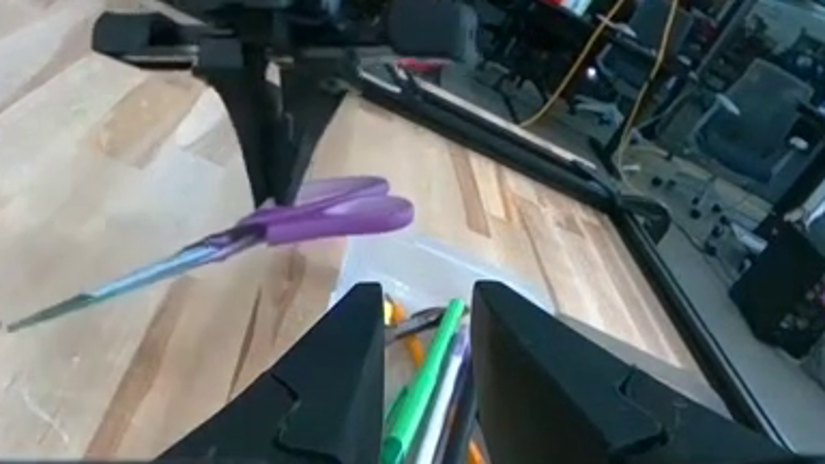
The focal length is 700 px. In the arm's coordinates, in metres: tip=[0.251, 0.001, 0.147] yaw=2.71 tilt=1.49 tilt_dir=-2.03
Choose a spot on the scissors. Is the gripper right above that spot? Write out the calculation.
Scissors: at (349, 213)
Where the gripper would land: below the image
Gap right in the image ≈ 0.008 m
Gap up in the image ≈ 0.176 m
Image right, in the arm's axes = (cos(yaw), sin(yaw)) = (cos(2.71), sin(2.71)) = (-0.908, 0.418)
Image up, in the arm's axes = (-sin(yaw), cos(yaw)) = (-0.418, -0.908)
Move = gap right · image right + gap up · image up = 0.008 · (-0.908, 0.418) + 0.176 · (-0.418, -0.908) = (-0.081, -0.156) m
New position = tip + move = (0.251, 0.001) + (-0.081, -0.156) = (0.170, -0.155) m
Distance to move = √((-0.081)² + (-0.156)²) = 0.176 m
Lined up (within 0.02 m)? 0.176 ≥ 0.02, so no
